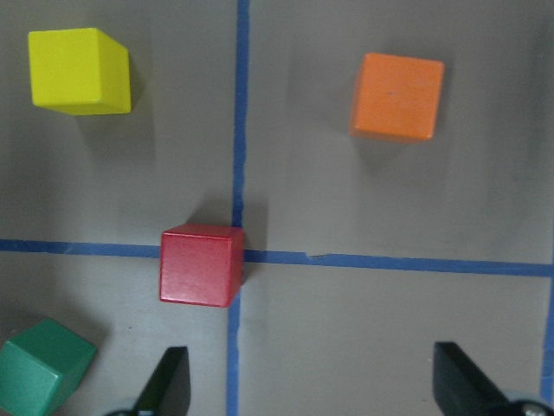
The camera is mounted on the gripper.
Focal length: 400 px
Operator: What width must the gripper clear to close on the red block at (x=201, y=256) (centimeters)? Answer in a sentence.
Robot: The width across the red block at (x=201, y=256) works out to 6.0 cm.
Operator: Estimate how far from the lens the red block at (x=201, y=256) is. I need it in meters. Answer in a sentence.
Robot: The distance between the lens and the red block at (x=201, y=256) is 0.270 m.
